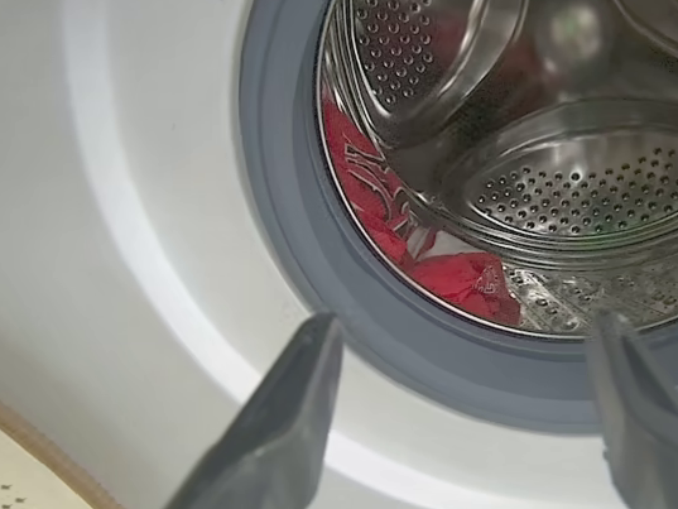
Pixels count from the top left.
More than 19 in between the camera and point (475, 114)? Yes
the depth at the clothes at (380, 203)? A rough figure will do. Roughly 23 in
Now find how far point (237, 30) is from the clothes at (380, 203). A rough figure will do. Roughly 11 in
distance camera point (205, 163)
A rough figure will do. Roughly 15 in
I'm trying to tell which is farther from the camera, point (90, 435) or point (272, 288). Point (90, 435)
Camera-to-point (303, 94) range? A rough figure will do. Roughly 14 in
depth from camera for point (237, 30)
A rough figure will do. Roughly 13 in
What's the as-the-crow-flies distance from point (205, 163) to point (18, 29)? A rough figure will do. Roughly 4 in
